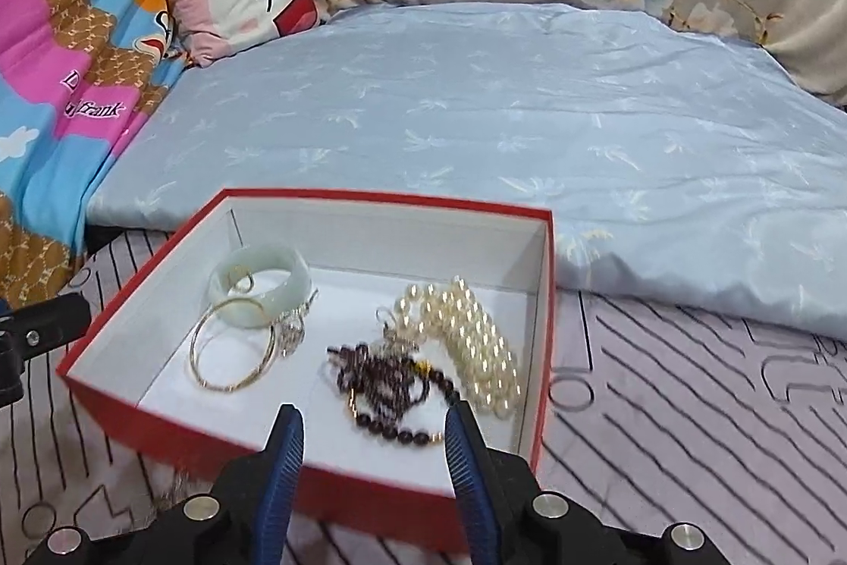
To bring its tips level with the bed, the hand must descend 9.4 cm.
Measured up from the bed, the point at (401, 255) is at 1.6 cm.
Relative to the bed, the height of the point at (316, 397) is 0.0 cm.
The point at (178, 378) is 0.0 cm above the bed.
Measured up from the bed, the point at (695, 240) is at 3.0 cm.
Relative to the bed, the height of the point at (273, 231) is 2.5 cm.
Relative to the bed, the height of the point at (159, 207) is 3.2 cm.
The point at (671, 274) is 2.6 cm above the bed.
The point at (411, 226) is 3.9 cm above the bed.
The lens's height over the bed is 20.8 cm.
